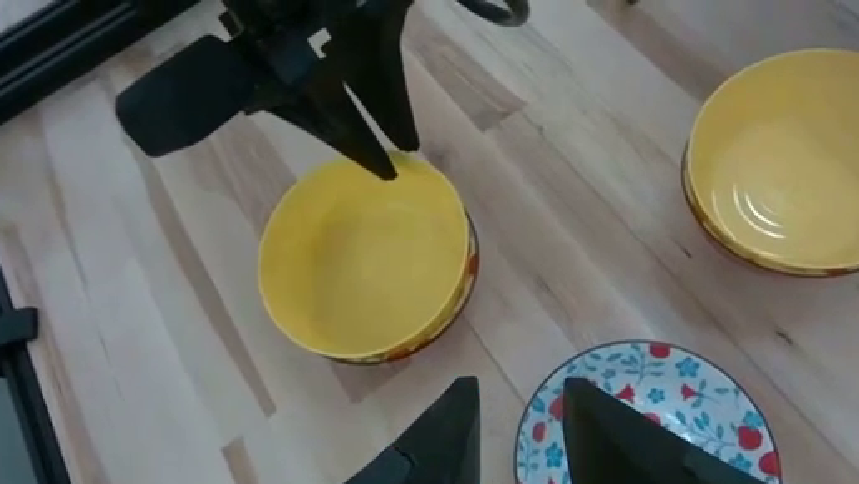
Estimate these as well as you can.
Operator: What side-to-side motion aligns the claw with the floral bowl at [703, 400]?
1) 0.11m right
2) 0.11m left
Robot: 1
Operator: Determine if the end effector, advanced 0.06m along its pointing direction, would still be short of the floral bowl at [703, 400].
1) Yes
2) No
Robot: 1
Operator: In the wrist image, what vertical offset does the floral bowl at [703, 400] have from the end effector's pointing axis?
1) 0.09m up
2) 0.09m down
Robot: 2
